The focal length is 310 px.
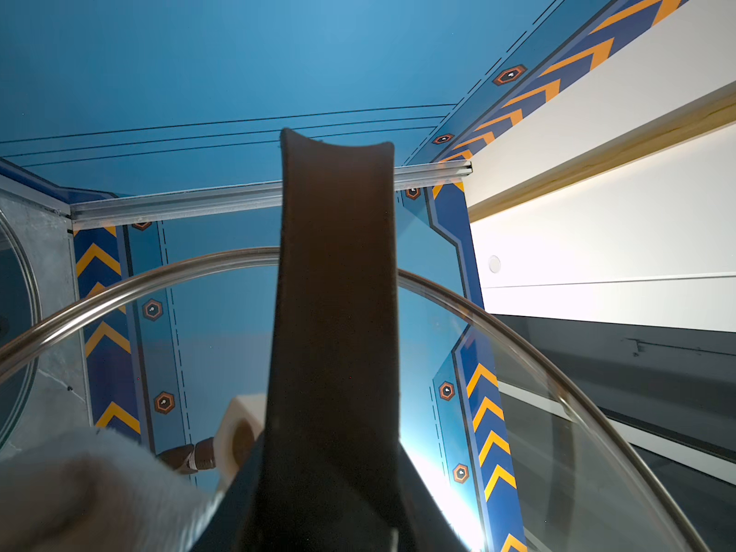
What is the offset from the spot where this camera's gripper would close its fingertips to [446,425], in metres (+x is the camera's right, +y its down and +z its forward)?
(0.209, 0.313, 0.740)

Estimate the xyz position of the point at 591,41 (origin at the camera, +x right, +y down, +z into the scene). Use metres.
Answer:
(0.311, -0.310, 0.474)

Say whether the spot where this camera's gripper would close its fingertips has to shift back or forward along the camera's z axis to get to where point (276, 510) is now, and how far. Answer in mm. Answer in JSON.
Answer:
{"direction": "back", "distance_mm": 31}

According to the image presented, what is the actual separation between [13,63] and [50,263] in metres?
0.351

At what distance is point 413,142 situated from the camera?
0.685 meters

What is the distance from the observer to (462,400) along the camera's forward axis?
85.5 cm

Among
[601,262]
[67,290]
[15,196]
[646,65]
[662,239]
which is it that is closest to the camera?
[15,196]

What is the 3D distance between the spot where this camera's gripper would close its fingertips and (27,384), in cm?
44.7

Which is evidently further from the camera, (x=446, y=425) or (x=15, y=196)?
(x=446, y=425)

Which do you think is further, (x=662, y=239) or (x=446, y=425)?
(x=662, y=239)

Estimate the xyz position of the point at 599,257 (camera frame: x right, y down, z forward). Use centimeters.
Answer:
(128.2, -10.0, 191.4)

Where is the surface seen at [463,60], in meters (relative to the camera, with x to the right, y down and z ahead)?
(0.130, -0.283, 0.447)

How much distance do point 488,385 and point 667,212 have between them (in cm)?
135.1

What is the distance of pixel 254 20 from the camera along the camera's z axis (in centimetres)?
29.4

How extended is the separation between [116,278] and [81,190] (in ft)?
0.612

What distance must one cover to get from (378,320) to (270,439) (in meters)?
0.036

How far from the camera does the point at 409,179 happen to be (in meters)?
0.832

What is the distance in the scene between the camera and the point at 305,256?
0.082 m

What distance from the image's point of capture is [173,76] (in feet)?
1.096

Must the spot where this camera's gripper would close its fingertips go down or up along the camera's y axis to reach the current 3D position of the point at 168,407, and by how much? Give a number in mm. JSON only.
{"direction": "down", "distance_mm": 228}

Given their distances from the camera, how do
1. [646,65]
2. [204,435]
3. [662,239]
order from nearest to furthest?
[204,435], [646,65], [662,239]

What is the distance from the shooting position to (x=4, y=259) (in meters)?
0.313

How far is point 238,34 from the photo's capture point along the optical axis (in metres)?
0.304

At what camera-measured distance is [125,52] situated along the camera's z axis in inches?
11.29

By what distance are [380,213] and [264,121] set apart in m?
0.464

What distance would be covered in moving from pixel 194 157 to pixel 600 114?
1.993 m
